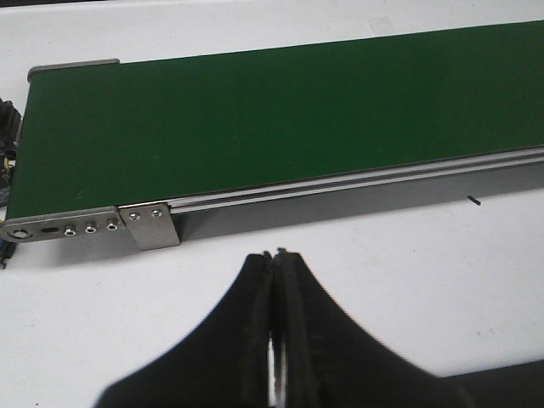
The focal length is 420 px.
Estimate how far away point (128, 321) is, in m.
0.324
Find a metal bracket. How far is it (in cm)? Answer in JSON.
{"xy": [150, 224], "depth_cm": 32.1}
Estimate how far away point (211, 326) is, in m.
0.079
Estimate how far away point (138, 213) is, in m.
0.305
